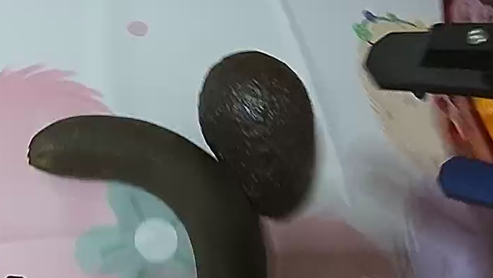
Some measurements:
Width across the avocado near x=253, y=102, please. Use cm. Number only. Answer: 5.3
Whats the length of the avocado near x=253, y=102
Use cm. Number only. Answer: 7.4
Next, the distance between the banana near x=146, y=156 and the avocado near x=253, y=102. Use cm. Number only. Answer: 5.3
